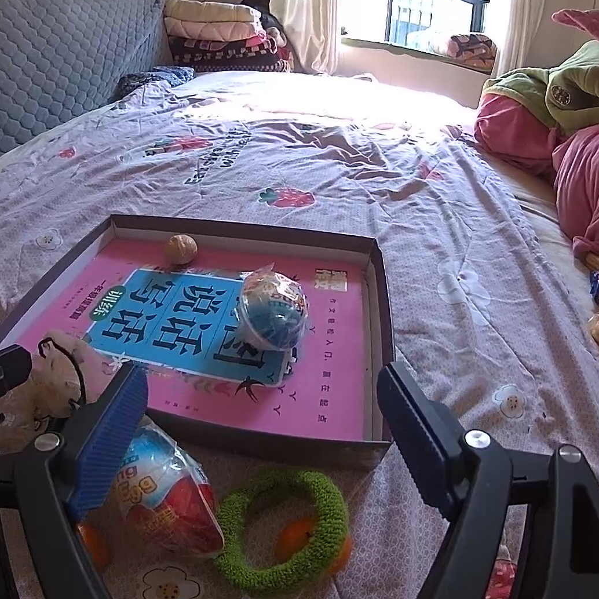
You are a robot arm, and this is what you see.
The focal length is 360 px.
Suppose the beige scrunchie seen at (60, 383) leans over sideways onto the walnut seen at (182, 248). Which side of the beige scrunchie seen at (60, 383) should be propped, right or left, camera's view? Right.
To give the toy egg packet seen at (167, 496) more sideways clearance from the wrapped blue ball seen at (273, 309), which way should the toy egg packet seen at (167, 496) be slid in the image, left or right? Left.
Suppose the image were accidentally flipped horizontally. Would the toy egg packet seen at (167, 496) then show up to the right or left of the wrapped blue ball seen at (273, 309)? Right.
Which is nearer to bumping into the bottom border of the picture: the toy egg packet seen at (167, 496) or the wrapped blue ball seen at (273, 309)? The toy egg packet.
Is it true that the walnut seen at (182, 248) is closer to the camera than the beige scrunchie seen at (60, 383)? No.
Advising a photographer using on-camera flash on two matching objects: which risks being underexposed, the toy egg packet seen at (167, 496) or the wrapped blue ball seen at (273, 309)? The wrapped blue ball.
